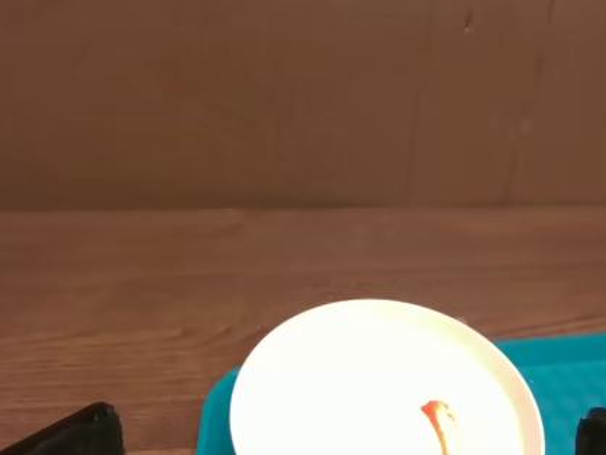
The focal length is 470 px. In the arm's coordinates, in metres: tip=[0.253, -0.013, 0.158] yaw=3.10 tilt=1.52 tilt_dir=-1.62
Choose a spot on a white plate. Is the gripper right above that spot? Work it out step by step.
White plate: at (342, 371)
Going straight down, the gripper lands: below the picture
Gap right in the picture ≈ 0.002 m
Gap up in the picture ≈ 0.181 m
Picture right, in the arm's axes = (cos(yaw), sin(yaw)) = (cos(3.10), sin(3.10)) = (-0.999, 0.042)
Picture up, in the arm's axes = (-sin(yaw), cos(yaw)) = (-0.042, -0.999)
Move = gap right * picture right + gap up * picture up = 0.002 * (-0.999, 0.042) + 0.181 * (-0.042, -0.999) = (-0.010, -0.181) m
Target = tip + move = (0.253, -0.013) + (-0.010, -0.181) = (0.243, -0.194) m
Distance to move = sqrt((-0.010)^2 + (-0.181)^2) = 0.181 m
Lined up (within 0.02 m)? 0.181 >= 0.02, so no
